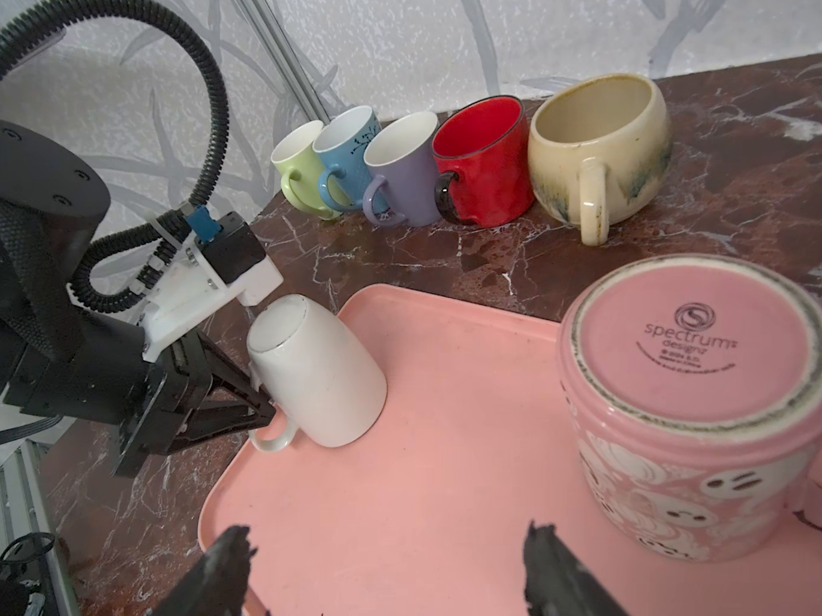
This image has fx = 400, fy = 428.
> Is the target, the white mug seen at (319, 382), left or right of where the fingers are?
I'm going with left.
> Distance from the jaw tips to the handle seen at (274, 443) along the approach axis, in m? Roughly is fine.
Still 0.20 m.
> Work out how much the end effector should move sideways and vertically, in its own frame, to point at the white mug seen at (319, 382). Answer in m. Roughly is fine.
It's 0.05 m left and 0.09 m down in the gripper's frame.
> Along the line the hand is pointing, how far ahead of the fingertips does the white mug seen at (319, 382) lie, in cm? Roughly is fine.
Still 18 cm.
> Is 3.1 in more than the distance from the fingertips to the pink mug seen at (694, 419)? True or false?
false
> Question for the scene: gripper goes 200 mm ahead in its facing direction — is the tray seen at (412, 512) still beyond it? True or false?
false
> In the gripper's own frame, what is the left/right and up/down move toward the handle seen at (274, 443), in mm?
The in-plane displacement from the gripper axis to the handle seen at (274, 443) amounts to 97 mm left and 164 mm down.
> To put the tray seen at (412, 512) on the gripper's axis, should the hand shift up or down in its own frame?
For pointing at the tray seen at (412, 512), the required vertical shift in the gripper frame is down.
